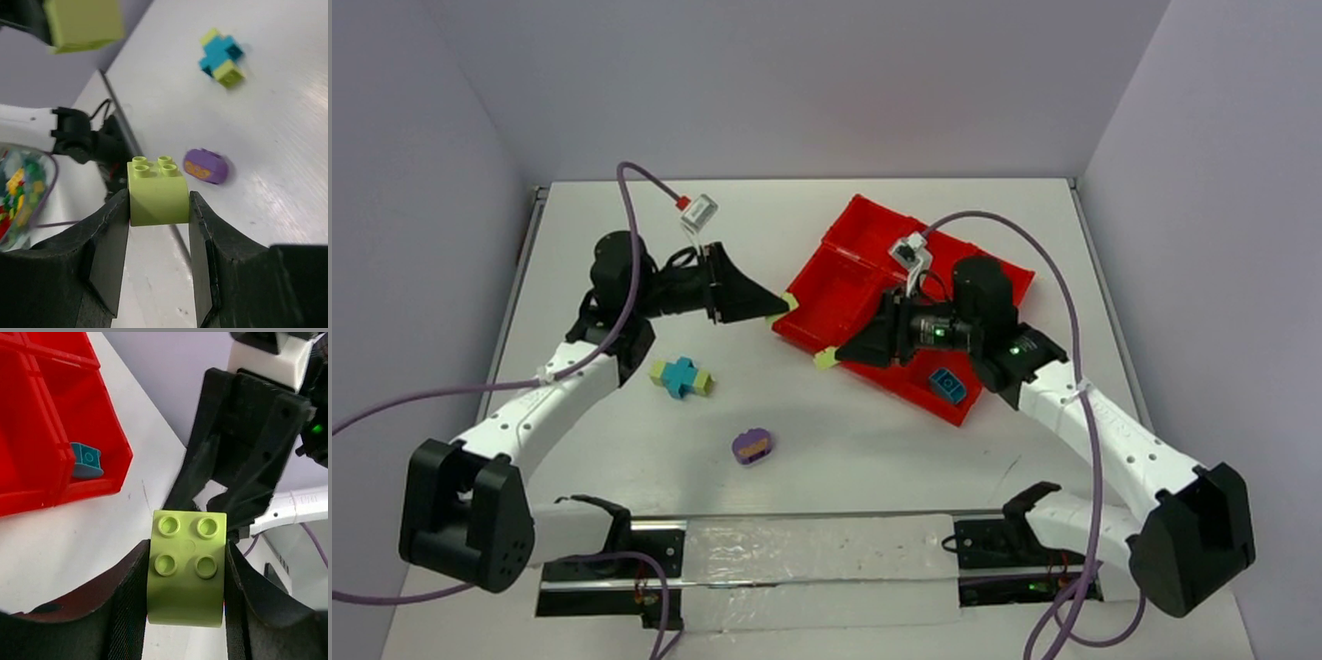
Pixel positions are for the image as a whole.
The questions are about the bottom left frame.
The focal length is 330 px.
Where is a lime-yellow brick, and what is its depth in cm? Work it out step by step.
Position in the image: (187, 568)
Endpoints: (183, 625), (188, 511)
Size in the image = √((188 − 183)² + (625 − 511)²) = 114 px
Real size ≈ 4.5 cm
Distance from the camera = focal length × real size / size in the image = 330 × 4.5 / 114 = 13.0 cm
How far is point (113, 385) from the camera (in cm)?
62.6
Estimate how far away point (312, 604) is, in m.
1.314
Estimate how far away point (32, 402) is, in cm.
36.0
